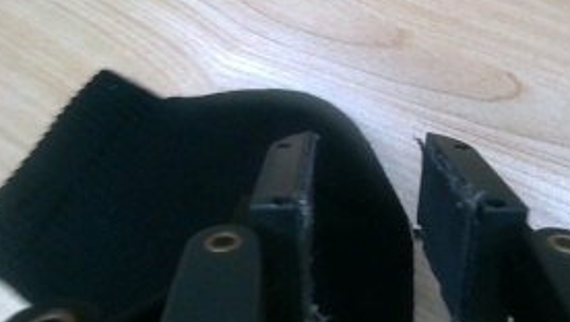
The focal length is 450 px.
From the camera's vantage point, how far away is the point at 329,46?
158 mm

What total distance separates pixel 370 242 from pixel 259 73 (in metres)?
0.078

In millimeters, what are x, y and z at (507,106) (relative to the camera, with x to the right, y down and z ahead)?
(72, -18, 140)

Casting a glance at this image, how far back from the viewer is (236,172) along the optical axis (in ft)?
0.427

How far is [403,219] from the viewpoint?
0.113 m

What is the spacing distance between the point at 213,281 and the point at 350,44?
115 millimetres

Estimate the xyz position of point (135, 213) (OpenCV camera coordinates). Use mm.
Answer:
(-44, 15, 137)

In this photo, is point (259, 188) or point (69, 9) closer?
point (259, 188)

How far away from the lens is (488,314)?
0.251 feet

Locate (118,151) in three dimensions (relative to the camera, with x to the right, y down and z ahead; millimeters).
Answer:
(-52, -3, 147)

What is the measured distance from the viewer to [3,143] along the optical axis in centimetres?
16.5

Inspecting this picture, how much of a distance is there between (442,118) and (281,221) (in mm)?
88

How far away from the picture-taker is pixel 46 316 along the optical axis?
0.061 meters

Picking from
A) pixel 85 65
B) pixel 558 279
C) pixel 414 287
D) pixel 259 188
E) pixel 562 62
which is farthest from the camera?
pixel 85 65

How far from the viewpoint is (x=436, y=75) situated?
0.483 ft

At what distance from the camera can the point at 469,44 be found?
0.491 feet

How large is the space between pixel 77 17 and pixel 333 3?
10.0cm

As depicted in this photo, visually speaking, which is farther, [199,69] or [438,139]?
[199,69]

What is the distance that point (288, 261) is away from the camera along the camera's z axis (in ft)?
0.247

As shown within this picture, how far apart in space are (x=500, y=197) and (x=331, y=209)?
44 mm

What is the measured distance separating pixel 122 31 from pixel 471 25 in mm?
129

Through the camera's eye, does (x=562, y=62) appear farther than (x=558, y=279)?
Yes

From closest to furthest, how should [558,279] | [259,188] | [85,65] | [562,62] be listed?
[558,279]
[259,188]
[562,62]
[85,65]
